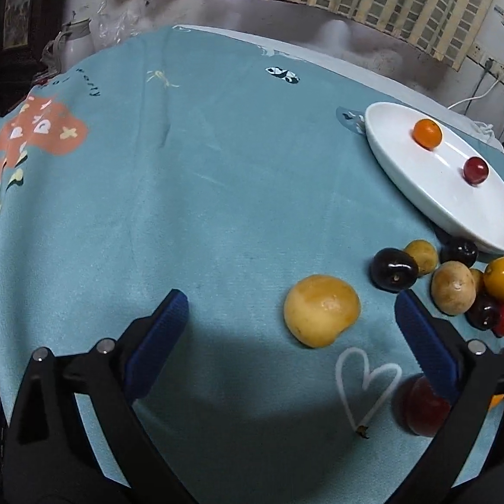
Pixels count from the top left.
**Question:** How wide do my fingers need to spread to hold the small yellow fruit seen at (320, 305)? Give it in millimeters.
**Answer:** 37 mm

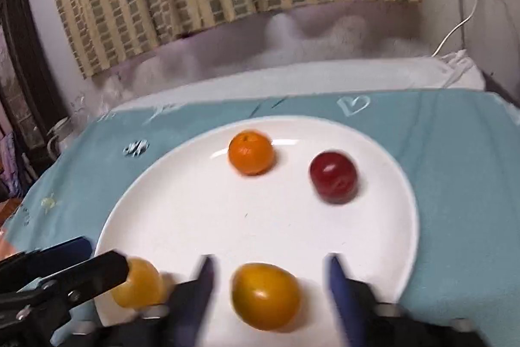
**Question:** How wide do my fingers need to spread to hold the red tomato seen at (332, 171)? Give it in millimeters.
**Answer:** 36 mm

